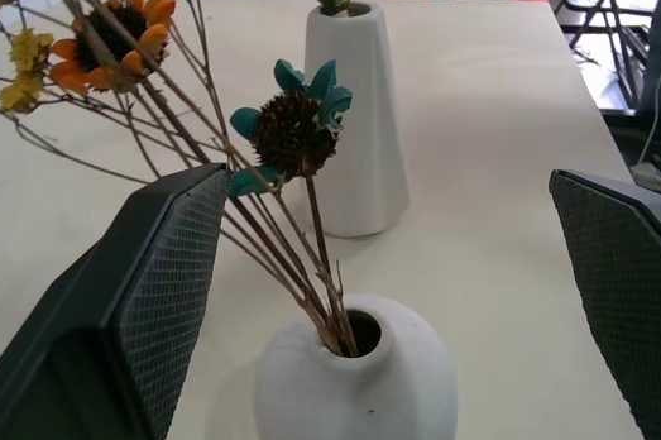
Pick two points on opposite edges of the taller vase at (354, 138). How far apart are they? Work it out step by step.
True size ≈ 14.1 cm
Endpoints: (338, 18), (368, 235)
Size in the image = √((368 - 338)² + (235 - 18)²) = 219 px
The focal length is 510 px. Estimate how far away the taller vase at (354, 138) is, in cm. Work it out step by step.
Distance = focal length · true size / size in the image = 510 · 14.1 / 219 = 32.8 cm
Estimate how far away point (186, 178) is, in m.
0.089
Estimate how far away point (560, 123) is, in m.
0.453
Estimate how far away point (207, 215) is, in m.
0.091
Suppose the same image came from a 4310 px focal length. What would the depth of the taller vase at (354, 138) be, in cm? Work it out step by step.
Distance = focal length · true size / size in the image = 4310 · 14.1 / 219 = 277.5 cm
